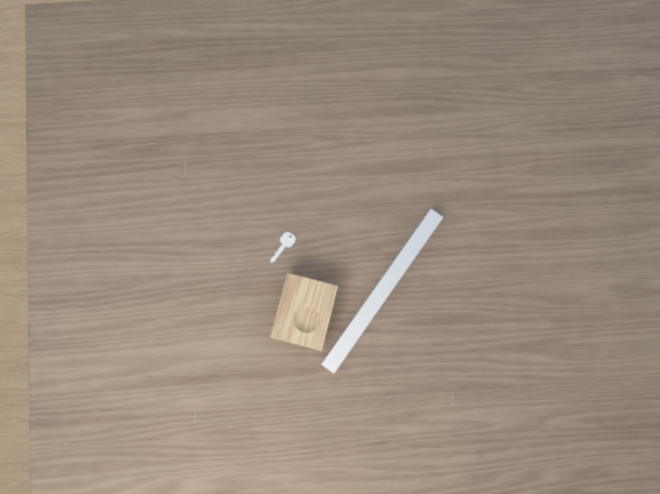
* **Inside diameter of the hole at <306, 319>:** 35 mm
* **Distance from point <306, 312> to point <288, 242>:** 108 mm
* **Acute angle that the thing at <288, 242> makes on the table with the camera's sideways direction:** 53 degrees
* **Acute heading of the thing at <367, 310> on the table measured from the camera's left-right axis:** 55 degrees
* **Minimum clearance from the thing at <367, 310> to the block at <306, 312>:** 13 mm
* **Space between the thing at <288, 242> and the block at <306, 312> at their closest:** 27 mm
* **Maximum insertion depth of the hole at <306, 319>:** 9 mm
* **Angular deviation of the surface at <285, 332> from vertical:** 90 degrees
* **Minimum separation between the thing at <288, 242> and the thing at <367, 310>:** 132 mm
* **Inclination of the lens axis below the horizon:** 85 degrees
